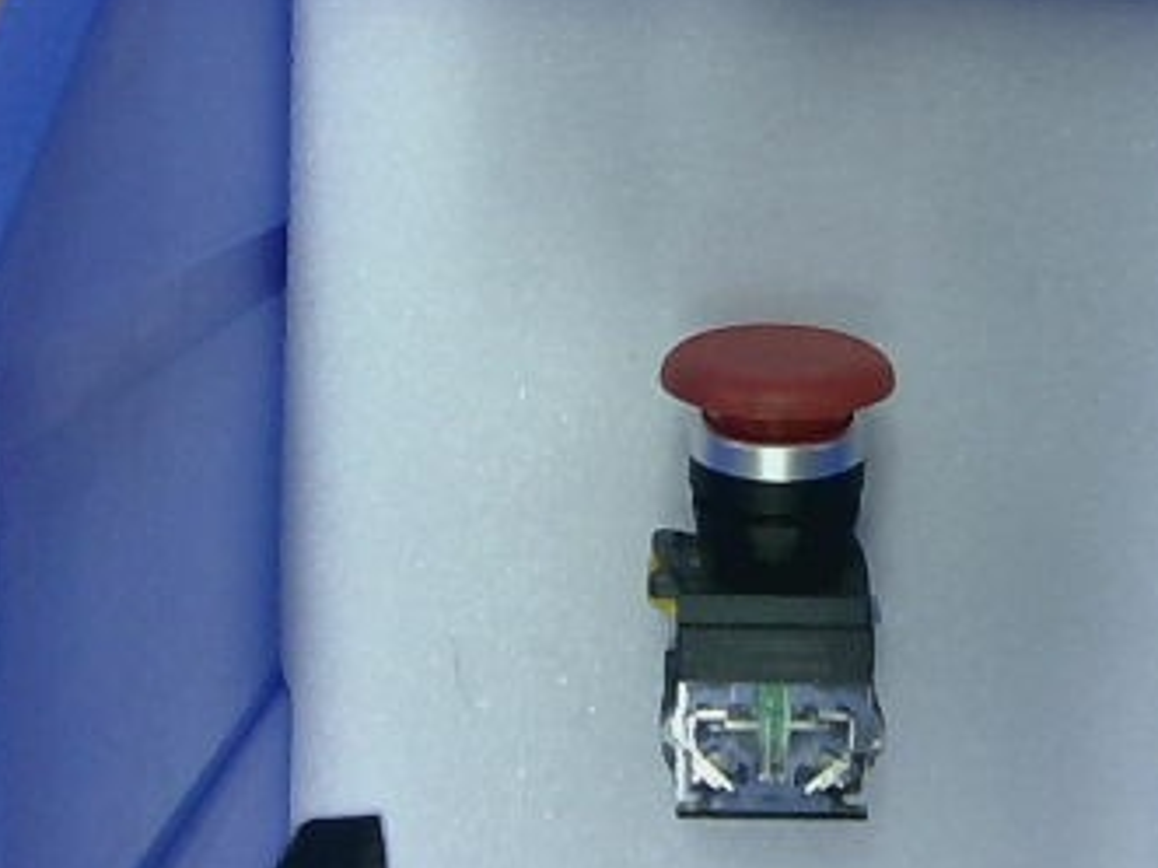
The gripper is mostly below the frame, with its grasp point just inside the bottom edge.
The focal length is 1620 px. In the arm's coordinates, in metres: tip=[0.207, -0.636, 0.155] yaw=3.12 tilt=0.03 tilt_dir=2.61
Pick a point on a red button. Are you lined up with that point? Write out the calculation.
Red button: at (774, 383)
Spot straight below the gripper: (836, 541)
Offset right in the picture ~ -0.010 m
Offset up in the picture ~ 0.027 m
Picture right, in the arm's axes = (cos(yaw), sin(yaw)) = (cos(3.12), sin(3.12)) = (-1.000, 0.022)
Picture up, in the arm's axes = (-sin(yaw), cos(yaw)) = (-0.022, -1.000)
Move = offset right * picture right + offset up * picture up = -0.010 * (-1.000, 0.022) + 0.027 * (-0.022, -1.000) = (0.009, -0.027) m
Target = tip + move = (0.207, -0.636) + (0.009, -0.027) = (0.216, -0.663) m
Length of the move = sqrt(0.009**2 + (-0.027)**2) = 0.028 m
Lined up (within 0.02 m)? 0.028 >= 0.02, so no
